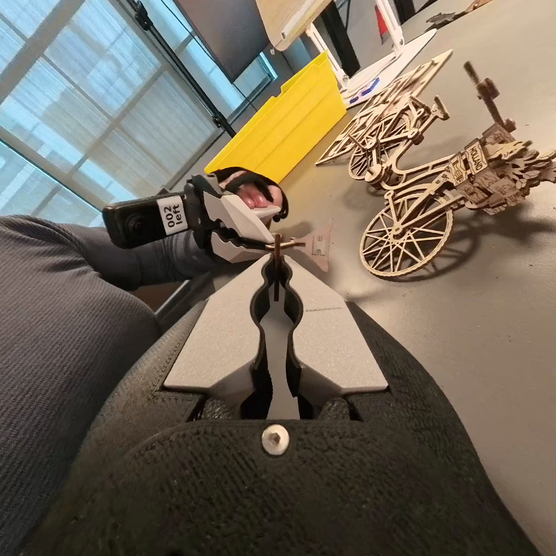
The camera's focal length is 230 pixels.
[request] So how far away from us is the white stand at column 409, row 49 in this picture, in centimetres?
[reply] 42.6 cm or so.
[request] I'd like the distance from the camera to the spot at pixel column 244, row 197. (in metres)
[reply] About 0.231 m from the camera.
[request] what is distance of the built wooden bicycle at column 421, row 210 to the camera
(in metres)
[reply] It's roughly 0.161 m from the lens.
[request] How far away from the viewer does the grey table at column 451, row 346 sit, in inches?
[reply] 4.7 in or so.
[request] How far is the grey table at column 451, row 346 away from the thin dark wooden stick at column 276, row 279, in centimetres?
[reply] Around 9.6 cm.
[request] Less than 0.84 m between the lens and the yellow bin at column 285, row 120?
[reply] yes
